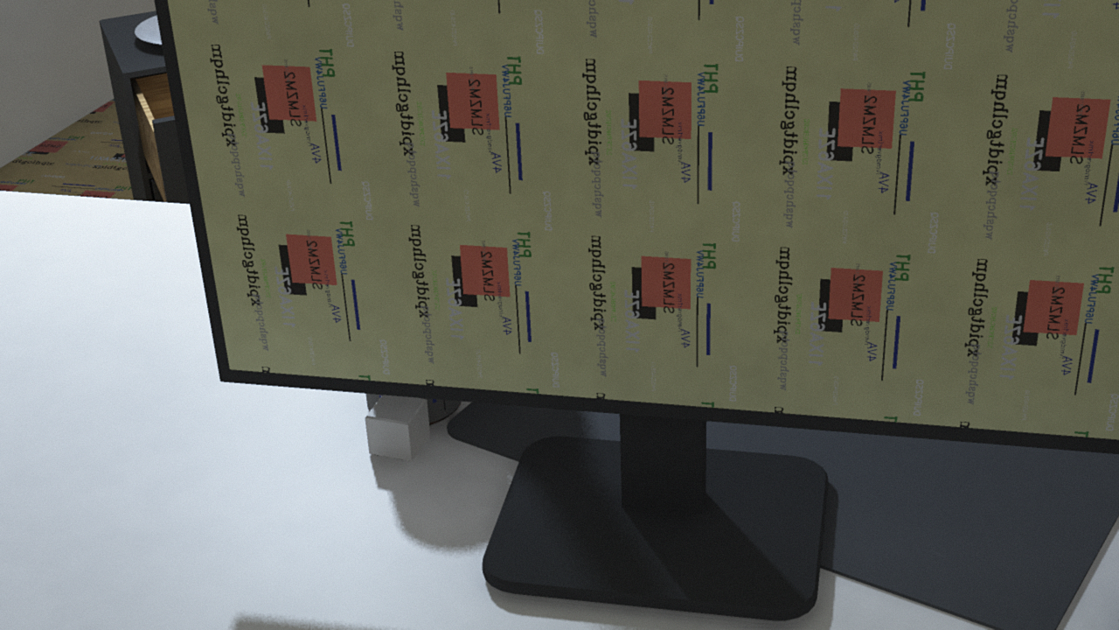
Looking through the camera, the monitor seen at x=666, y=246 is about 38.8 in away.
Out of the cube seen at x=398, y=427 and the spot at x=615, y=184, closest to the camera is the spot at x=615, y=184.
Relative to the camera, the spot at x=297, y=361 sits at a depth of 42.8 in.
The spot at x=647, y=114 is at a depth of 37.1 in.
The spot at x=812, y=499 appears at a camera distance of 43.5 in.
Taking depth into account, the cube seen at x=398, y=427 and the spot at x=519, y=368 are 6.1 in apart.
